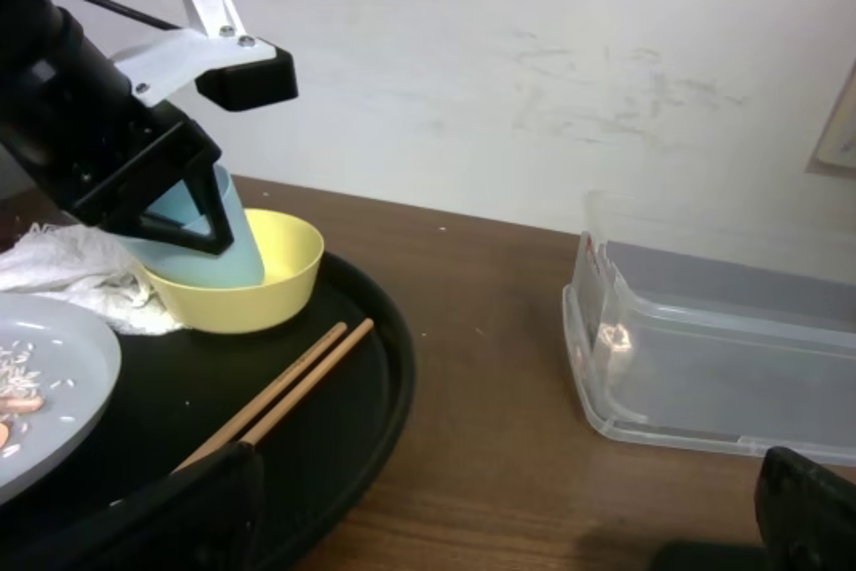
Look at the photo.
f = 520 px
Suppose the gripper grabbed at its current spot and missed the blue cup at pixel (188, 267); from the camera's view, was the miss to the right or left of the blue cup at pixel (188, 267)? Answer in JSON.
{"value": "right"}
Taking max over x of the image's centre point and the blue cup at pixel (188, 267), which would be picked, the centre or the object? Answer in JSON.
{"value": "the centre"}
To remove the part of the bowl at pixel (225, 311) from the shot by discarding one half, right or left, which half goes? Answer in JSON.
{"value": "left"}
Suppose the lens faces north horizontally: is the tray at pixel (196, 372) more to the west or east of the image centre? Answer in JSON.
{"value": "west"}
